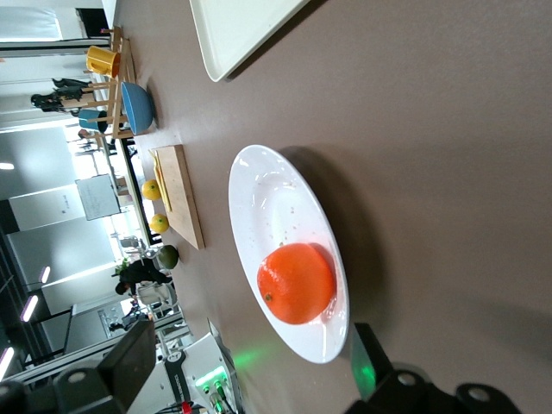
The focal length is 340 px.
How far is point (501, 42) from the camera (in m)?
0.145
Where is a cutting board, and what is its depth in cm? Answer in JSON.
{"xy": [183, 217], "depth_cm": 80.8}
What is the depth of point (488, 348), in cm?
19.0
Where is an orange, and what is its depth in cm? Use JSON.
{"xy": [296, 284], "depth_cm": 28.3}
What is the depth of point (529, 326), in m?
0.167
